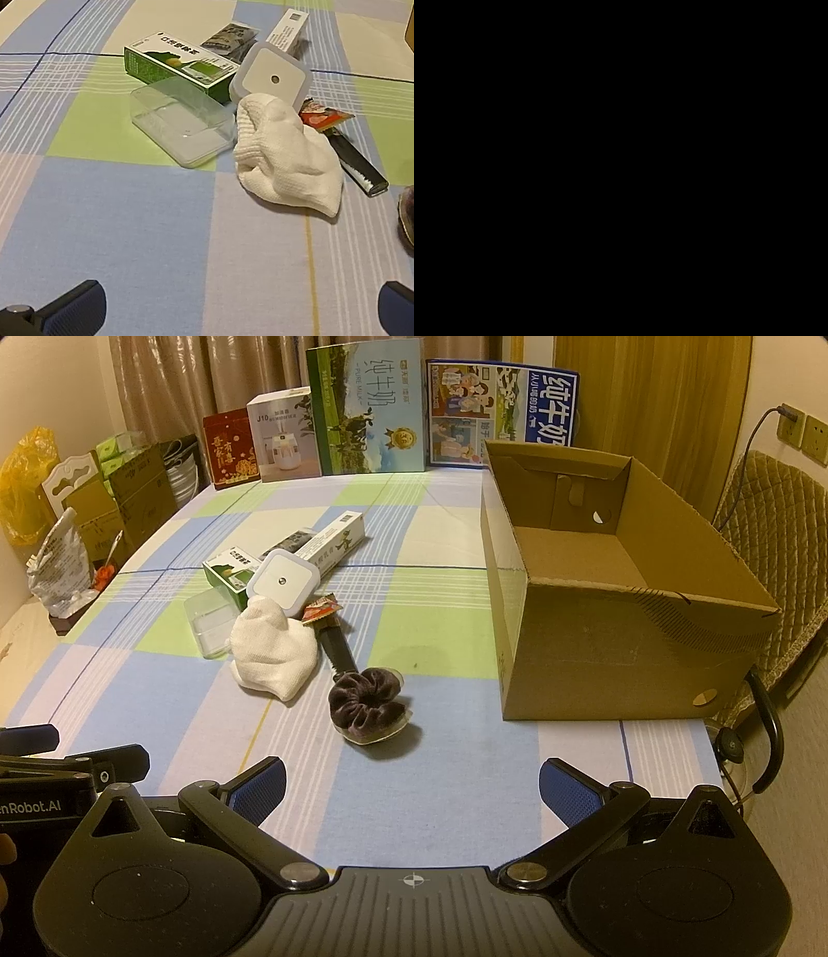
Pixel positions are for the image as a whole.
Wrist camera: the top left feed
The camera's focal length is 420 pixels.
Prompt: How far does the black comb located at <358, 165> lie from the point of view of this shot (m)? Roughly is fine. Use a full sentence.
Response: The distance from the camera to the black comb located at <358, 165> is 0.33 m.

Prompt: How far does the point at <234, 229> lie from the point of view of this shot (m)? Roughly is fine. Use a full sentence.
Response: The distance from the camera to the point at <234, 229> is 0.30 m.

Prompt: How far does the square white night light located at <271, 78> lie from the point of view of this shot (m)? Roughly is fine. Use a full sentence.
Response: The distance from the camera to the square white night light located at <271, 78> is 0.36 m.

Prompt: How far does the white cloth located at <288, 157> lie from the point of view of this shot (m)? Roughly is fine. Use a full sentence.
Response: The distance from the camera to the white cloth located at <288, 157> is 0.29 m.

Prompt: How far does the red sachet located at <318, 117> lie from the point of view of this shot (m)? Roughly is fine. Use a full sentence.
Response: The distance from the camera to the red sachet located at <318, 117> is 0.36 m.

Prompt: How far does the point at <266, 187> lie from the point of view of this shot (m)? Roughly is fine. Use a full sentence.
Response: The distance from the camera to the point at <266, 187> is 0.30 m.

